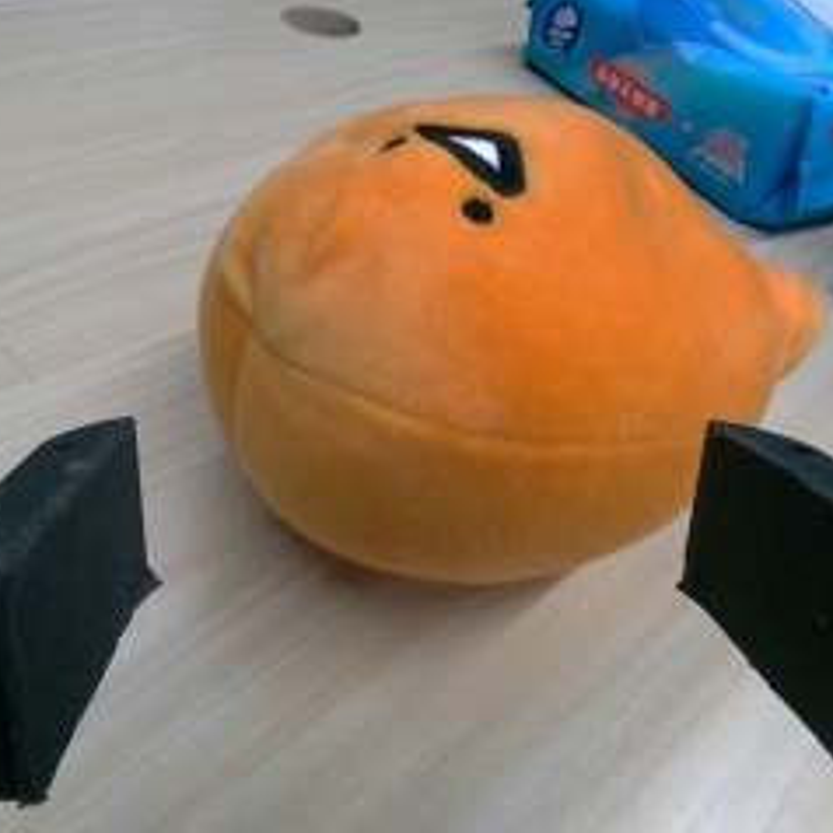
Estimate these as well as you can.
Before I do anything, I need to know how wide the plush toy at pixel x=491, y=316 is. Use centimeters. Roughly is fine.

Approximately 11 cm.

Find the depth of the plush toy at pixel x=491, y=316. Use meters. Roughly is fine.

Approximately 0.13 m.

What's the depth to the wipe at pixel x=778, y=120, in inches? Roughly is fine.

Approximately 13 in.

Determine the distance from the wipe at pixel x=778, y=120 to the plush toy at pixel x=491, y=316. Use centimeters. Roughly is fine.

Approximately 29 cm.

